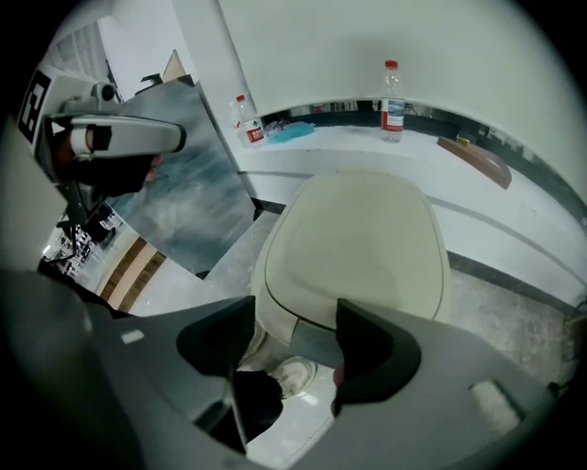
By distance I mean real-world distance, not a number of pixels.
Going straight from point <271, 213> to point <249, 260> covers 32.8 centimeters.
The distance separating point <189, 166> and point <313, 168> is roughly 48.2 centimeters.
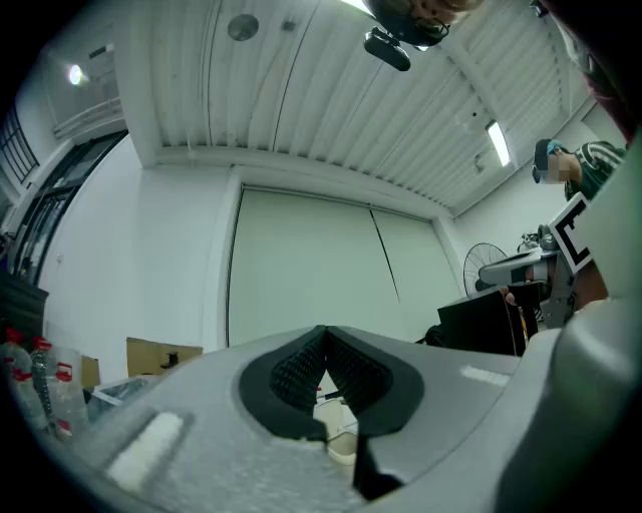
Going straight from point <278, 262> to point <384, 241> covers 141.0 centimeters.
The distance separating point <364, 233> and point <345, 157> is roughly 103.9 centimeters.
